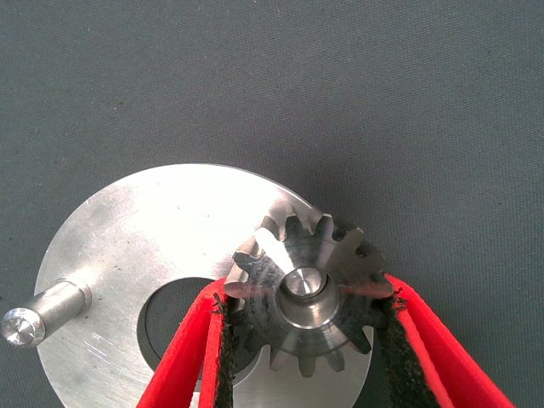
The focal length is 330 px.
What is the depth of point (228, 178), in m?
0.116
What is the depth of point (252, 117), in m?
0.123
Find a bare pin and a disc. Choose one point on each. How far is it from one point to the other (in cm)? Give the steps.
Bare pin: at (42, 312), depth: about 10.7 cm
Disc: at (153, 230), depth: about 12.1 cm
Gap in the image plane: about 4.1 cm
Depth gap = 12.1 - 10.7 = 1.4 cm
Straight-line distance = sqrt(gap in the image plane^2 + depth gap^2) = sqrt(4.1^2 + 1.4^2) = 4.3 cm
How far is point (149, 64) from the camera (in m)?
0.121
